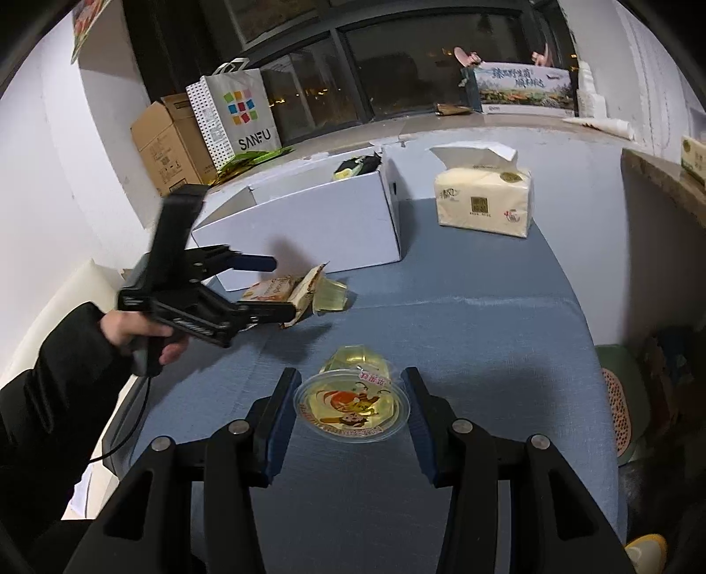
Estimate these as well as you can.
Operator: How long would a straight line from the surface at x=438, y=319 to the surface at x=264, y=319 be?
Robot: Roughly 16.0 cm.
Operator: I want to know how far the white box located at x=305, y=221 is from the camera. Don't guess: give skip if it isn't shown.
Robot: 31.6 cm from the camera.
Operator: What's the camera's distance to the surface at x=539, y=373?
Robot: Its depth is about 17.5 cm.
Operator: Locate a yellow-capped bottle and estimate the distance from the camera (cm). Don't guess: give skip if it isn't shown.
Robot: skip
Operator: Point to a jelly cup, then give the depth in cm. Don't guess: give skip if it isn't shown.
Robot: x=352, y=407, 10.9 cm
